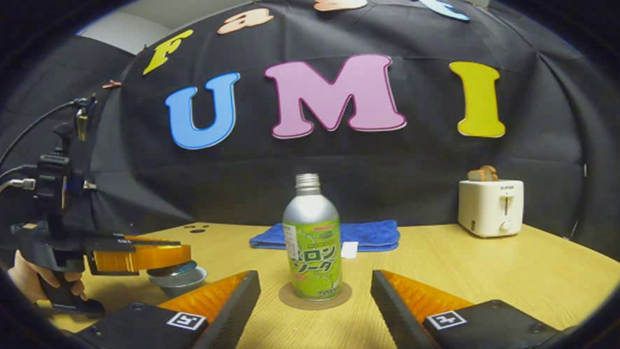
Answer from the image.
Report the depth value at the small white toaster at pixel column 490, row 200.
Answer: 34.9 centimetres
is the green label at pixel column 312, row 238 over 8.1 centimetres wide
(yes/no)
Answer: no
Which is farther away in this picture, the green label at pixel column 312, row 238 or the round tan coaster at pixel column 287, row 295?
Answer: the round tan coaster
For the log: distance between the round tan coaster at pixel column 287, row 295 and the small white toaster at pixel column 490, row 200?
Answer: 42.3 centimetres
